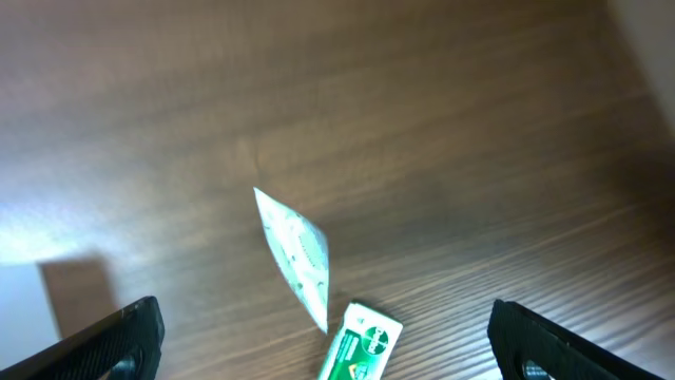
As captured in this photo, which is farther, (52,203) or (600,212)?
(600,212)

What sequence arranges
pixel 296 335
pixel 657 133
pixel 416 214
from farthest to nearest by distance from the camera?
pixel 657 133 > pixel 416 214 > pixel 296 335

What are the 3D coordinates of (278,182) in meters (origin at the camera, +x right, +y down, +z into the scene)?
(-0.061, -0.008, 0.381)

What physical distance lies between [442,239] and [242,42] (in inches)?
12.78

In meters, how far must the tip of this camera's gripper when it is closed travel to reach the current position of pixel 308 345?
0.30

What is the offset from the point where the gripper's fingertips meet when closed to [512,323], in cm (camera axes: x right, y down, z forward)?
(4.5, -0.1, -1.0)

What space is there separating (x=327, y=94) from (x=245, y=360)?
304 millimetres

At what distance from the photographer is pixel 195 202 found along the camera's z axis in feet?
1.23

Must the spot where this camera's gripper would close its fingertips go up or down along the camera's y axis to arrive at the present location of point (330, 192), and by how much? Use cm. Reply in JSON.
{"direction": "up", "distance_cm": 3.1}

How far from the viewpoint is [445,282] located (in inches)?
14.78

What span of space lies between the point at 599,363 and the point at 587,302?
0.41 m

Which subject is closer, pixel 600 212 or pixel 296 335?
pixel 296 335

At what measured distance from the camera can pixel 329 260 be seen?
1.222 feet

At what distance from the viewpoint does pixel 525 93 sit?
16.25 inches

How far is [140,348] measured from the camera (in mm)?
84

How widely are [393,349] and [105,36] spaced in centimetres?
48.1

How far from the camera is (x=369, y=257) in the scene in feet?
1.23

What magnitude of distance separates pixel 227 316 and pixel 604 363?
0.35 meters

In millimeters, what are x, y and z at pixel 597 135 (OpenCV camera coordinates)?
(318, -65, 410)

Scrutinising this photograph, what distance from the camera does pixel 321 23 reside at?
16.20 inches

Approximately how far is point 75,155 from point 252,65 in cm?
21.9

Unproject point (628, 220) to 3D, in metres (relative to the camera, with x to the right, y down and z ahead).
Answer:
(0.344, 0.036, 0.396)

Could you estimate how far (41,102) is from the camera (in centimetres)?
38.0

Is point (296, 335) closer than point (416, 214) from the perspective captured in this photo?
Yes

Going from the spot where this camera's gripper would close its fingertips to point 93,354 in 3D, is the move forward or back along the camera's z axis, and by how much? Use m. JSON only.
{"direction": "back", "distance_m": 0.027}

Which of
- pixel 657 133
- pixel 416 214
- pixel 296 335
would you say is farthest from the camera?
pixel 657 133

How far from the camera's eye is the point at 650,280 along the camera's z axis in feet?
1.27
